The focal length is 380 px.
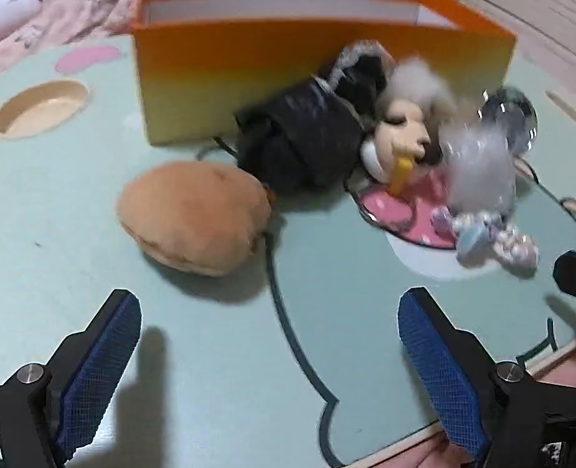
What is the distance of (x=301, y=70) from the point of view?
18.2 centimetres

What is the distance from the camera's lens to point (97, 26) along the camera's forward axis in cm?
67.7

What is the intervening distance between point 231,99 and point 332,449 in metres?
0.16

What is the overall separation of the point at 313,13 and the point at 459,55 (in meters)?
0.13

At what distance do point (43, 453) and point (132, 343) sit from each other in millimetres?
57

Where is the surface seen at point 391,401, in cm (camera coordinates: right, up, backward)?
(3.5, -5.7, -11.9)

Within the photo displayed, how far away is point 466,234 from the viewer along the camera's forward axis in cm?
15.0

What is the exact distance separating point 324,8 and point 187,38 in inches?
6.77

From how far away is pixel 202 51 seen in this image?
0.16m

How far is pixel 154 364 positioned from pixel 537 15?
3.538ft

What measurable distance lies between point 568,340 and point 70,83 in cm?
34.9

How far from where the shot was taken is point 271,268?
15.2cm

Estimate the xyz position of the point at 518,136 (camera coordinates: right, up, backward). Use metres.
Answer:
(0.117, 0.046, -0.164)

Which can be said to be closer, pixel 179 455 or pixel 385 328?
pixel 179 455

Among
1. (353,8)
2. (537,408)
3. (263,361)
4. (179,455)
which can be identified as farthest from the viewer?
(353,8)

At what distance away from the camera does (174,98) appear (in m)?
0.18

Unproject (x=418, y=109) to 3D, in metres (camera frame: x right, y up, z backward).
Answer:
(0.066, 0.060, -0.177)

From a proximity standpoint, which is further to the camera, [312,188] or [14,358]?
[312,188]

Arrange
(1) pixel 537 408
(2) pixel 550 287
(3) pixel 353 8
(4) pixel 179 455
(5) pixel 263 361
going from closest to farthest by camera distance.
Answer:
(1) pixel 537 408 < (4) pixel 179 455 < (5) pixel 263 361 < (2) pixel 550 287 < (3) pixel 353 8

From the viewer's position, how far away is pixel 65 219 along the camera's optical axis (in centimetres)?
15.6

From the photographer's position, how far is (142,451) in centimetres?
10.0

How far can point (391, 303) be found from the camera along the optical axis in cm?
14.5
